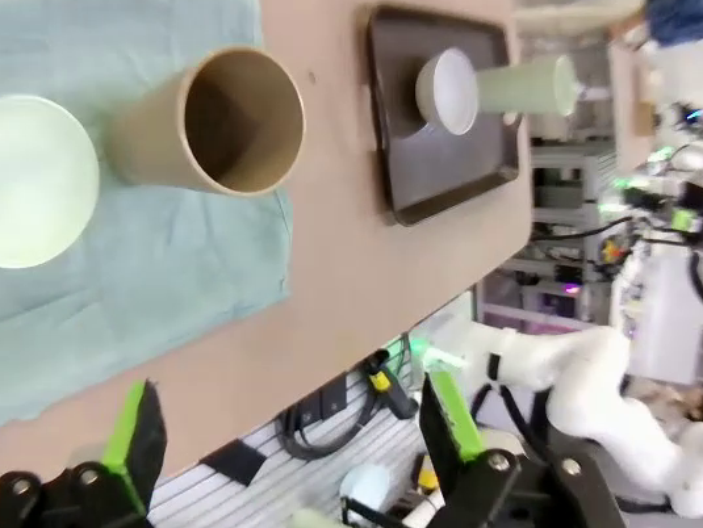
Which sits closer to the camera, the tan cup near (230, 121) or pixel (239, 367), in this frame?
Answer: the tan cup near (230, 121)
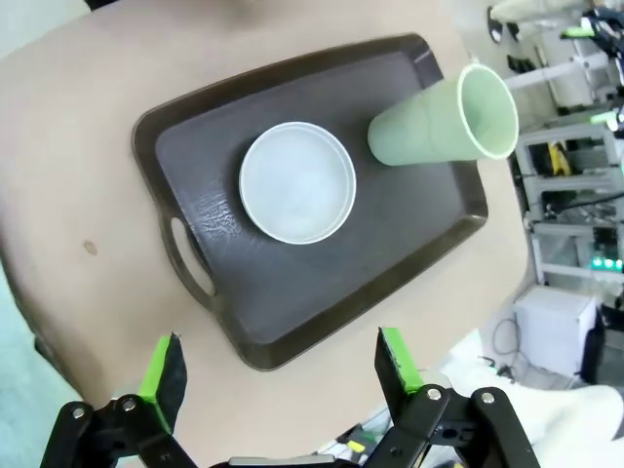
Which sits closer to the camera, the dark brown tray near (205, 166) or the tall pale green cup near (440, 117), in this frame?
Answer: the tall pale green cup
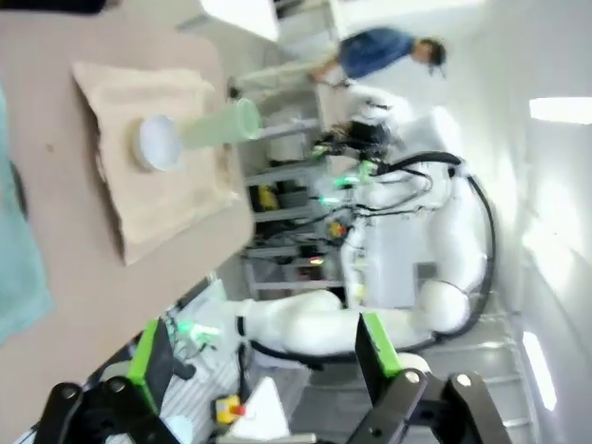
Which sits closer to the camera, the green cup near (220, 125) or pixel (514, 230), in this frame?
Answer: the green cup near (220, 125)
